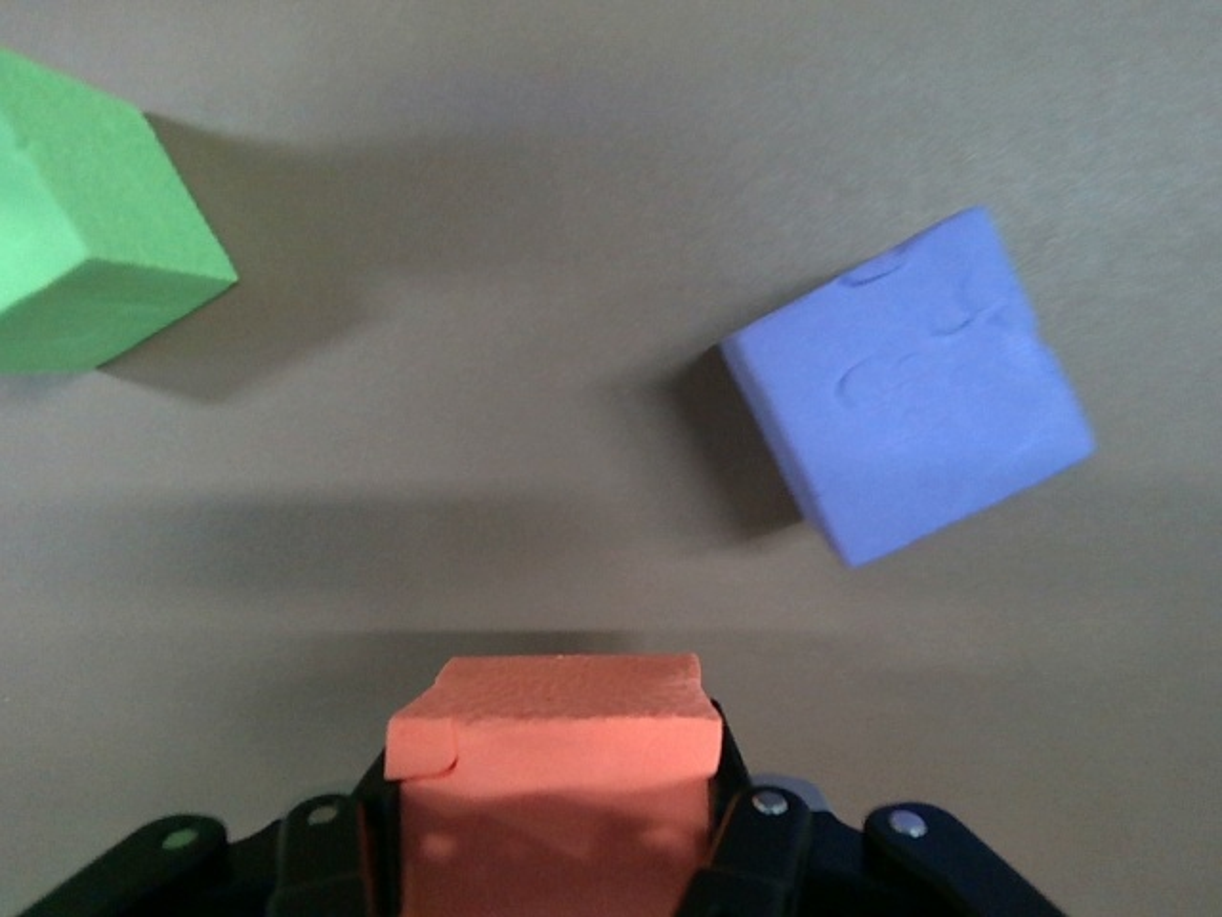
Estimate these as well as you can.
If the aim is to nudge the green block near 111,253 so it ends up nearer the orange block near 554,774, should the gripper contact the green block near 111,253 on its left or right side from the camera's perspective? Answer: Left.
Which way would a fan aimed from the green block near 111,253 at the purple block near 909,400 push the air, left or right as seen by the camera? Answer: Right.
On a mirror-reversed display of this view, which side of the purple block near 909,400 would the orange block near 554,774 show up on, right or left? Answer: Right.
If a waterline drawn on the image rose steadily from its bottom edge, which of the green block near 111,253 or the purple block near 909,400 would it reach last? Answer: The green block.
